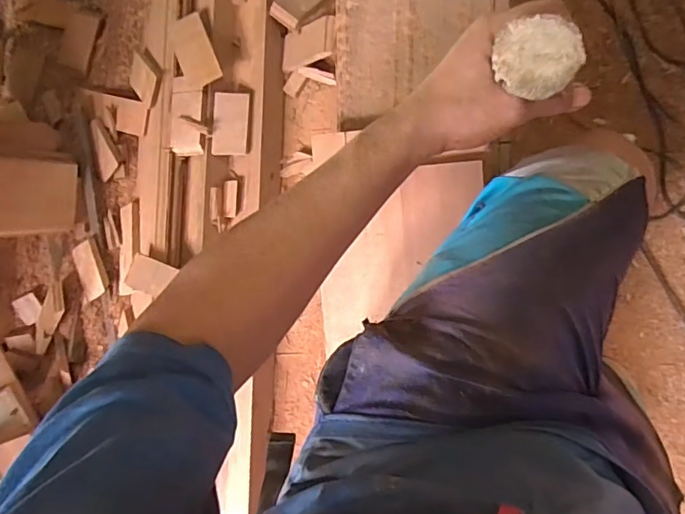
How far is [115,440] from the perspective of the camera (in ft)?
0.820

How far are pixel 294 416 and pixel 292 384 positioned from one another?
0.042 metres

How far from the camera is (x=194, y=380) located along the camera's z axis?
0.973 ft

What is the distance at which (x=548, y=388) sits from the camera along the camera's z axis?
1.435 feet

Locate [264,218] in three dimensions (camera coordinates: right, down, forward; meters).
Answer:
(-0.052, -0.026, 0.344)

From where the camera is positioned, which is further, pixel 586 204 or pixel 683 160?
pixel 683 160

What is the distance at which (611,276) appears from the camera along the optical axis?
50.0 cm

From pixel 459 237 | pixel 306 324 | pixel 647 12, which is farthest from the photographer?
pixel 647 12

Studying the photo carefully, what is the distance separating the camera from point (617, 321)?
1258 mm

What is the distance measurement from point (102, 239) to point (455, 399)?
579 mm

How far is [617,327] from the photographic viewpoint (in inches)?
49.59

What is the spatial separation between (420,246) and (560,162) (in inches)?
6.57

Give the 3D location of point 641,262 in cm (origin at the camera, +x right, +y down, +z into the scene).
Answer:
(70.1, 1.3, 121.7)

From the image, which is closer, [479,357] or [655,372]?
[479,357]

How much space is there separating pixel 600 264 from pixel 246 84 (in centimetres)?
49.2

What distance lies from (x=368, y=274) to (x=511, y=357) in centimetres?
20.1

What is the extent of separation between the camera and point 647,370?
1226 millimetres

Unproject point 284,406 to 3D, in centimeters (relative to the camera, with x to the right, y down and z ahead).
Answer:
(-7.7, 19.8, 68.5)

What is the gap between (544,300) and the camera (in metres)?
0.454

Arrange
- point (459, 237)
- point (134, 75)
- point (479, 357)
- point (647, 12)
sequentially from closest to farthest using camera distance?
1. point (479, 357)
2. point (459, 237)
3. point (134, 75)
4. point (647, 12)

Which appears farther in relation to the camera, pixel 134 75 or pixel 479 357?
pixel 134 75

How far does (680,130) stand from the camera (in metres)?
1.215

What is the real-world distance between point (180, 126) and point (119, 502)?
0.557 meters
